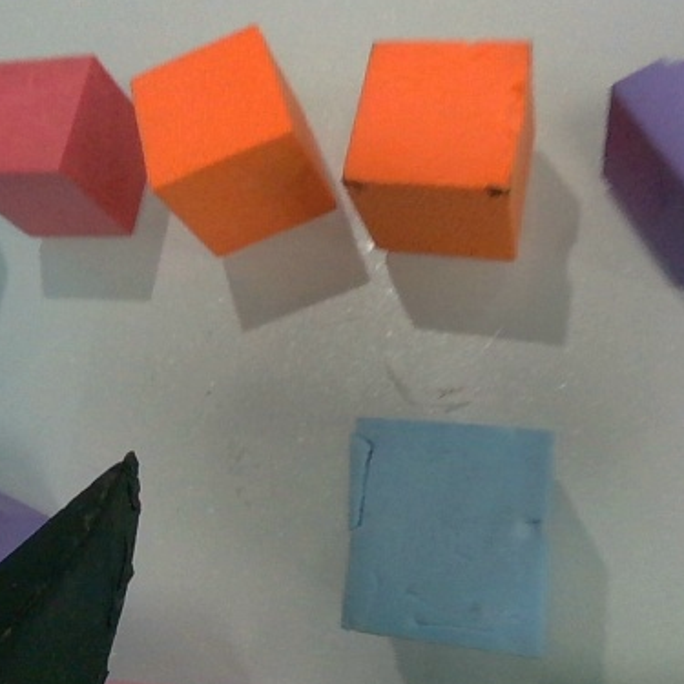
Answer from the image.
Would a 30 millimetres slot accommodate the mid-table block widthwise? True or false? Answer: False
